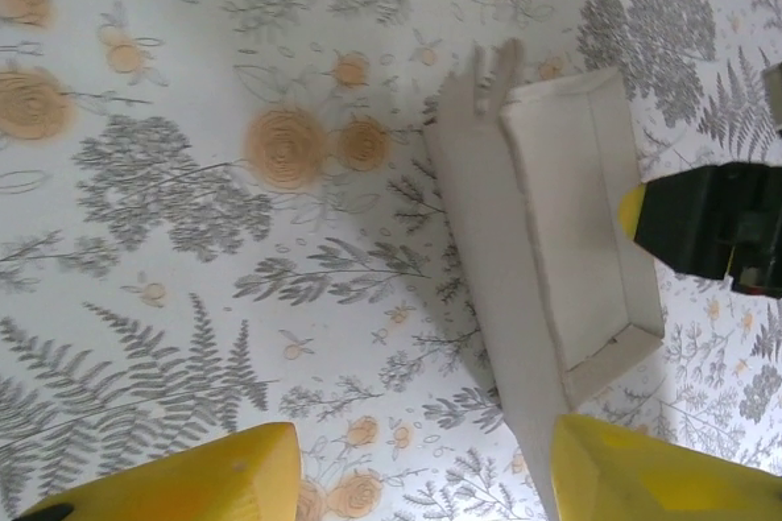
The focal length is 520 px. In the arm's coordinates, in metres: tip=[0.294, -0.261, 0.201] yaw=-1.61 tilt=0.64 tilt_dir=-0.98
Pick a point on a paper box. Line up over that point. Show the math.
Paper box: at (536, 170)
Spot straight below the gripper: (228, 300)
Offset right in the image ~ 0.194 m
Offset up in the image ~ 0.068 m
Image right, in the arm's axes = (cos(yaw), sin(yaw)) = (cos(-1.61), sin(-1.61)) = (-0.039, -0.999)
Image up, in the arm's axes = (-sin(yaw), cos(yaw)) = (0.999, -0.039)
Move = offset right * image right + offset up * image up = 0.194 * (-0.039, -0.999) + 0.068 * (0.999, -0.039) = (0.060, -0.196) m
Goal = tip + move = (0.294, -0.261) + (0.060, -0.196) = (0.354, -0.457) m
Distance to move = sqrt(0.060**2 + (-0.196)**2) = 0.205 m
Already lined up (within 0.02 m)? 0.205 >= 0.02, so no
